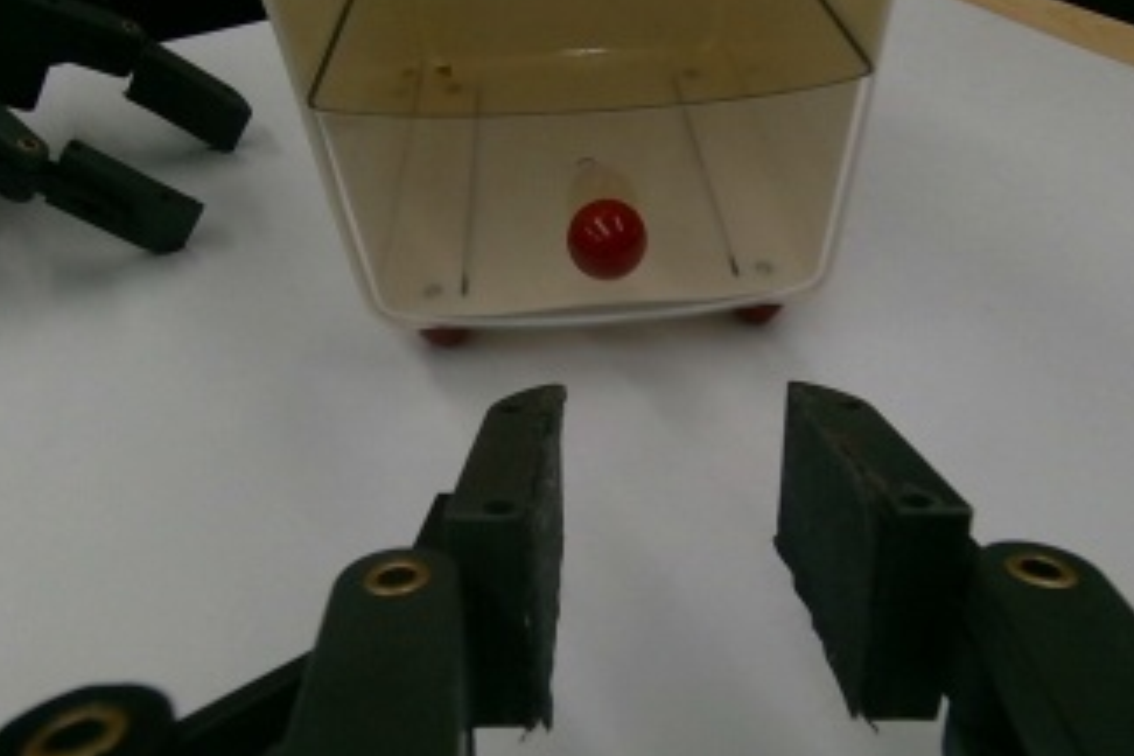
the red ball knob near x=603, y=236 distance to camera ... 173 mm
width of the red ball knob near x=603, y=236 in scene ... 18 mm
